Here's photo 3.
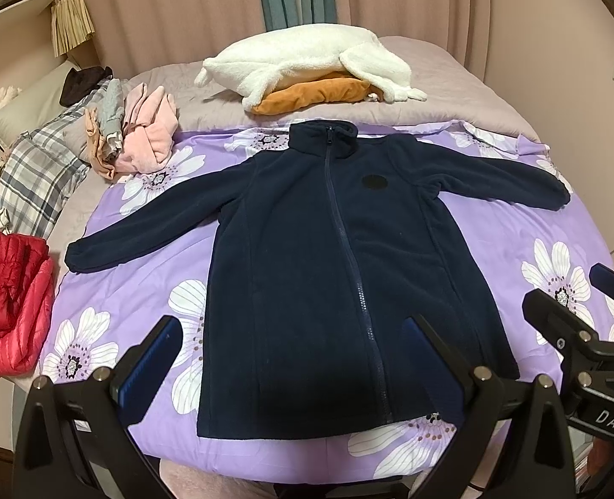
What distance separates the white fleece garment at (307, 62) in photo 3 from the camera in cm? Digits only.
51.7
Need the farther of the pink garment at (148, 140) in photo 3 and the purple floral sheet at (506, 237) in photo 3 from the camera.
pink garment
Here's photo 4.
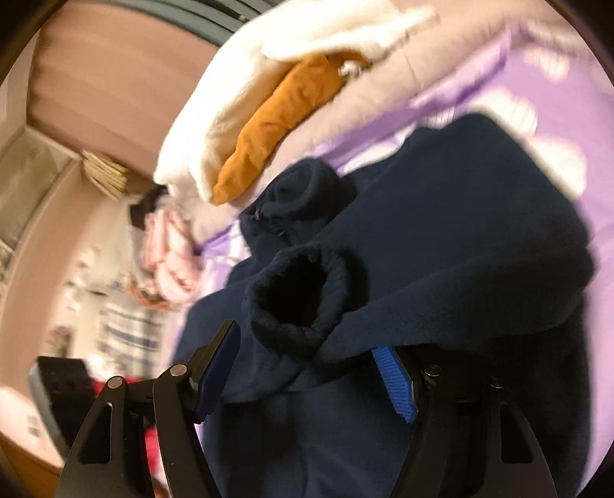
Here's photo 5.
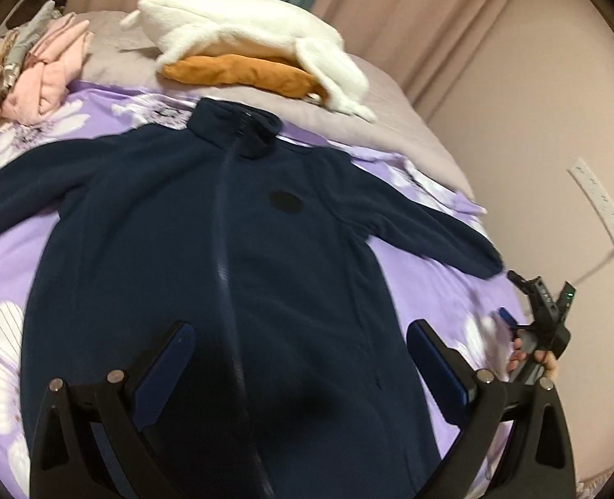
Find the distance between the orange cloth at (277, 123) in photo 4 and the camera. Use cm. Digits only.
28.6
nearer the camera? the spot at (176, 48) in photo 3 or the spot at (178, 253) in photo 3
spot at (178, 253) in photo 3
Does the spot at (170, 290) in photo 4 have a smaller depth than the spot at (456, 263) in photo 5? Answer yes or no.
No.
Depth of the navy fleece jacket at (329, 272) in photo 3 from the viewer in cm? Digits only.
36.7
